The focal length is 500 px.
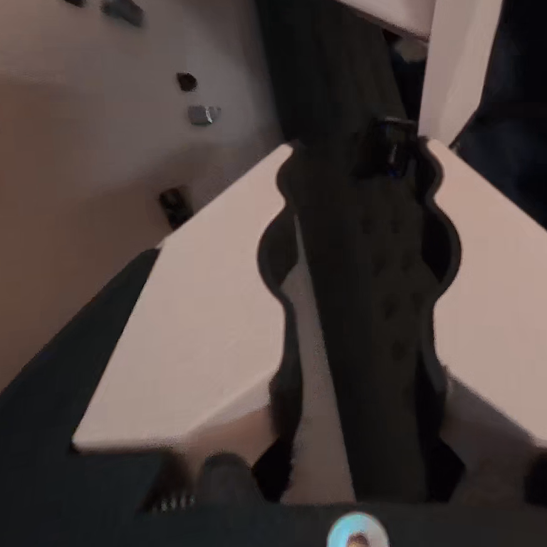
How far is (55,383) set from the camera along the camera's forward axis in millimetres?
79

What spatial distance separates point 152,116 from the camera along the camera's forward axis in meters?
0.224

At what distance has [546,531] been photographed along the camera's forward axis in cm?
5.1

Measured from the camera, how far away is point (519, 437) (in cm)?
6.2

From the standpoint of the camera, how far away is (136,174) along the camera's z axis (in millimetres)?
214

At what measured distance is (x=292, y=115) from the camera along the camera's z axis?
26.0 centimetres

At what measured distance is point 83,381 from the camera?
78mm
